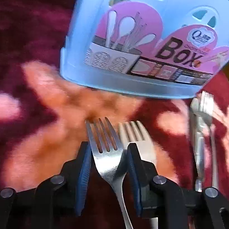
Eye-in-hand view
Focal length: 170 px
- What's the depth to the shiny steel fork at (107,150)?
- 126 mm
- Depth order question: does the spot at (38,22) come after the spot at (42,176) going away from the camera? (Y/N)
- Y
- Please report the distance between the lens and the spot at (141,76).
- 164 mm
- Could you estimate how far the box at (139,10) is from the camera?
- 102 mm
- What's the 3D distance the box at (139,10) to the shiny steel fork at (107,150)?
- 104 mm
